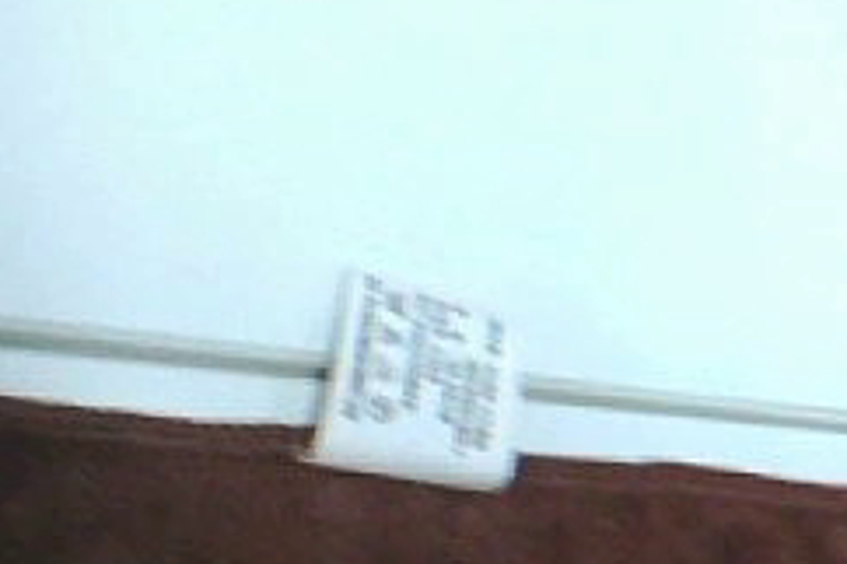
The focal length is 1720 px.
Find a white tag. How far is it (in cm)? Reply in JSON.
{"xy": [425, 387], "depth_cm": 24.1}
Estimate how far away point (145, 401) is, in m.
0.220
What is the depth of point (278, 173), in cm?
24.0
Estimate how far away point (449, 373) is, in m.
0.244
